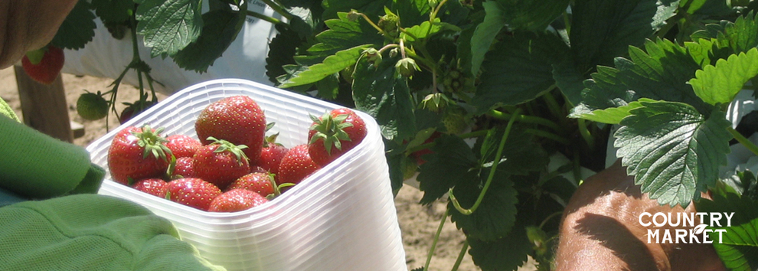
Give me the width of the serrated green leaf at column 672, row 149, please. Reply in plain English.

The width of the serrated green leaf at column 672, row 149 is 6.0 cm.

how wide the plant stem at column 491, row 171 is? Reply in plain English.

The breadth of the plant stem at column 491, row 171 is about 0.3 cm.

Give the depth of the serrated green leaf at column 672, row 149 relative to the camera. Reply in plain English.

The distance between the camera and the serrated green leaf at column 672, row 149 comes out to 55.8 cm.

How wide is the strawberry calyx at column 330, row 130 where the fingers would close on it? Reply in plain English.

Width-wise, the strawberry calyx at column 330, row 130 comes in at 2.2 cm.

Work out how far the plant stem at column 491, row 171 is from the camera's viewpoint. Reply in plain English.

The plant stem at column 491, row 171 lies at roughly 65.3 cm from the camera.

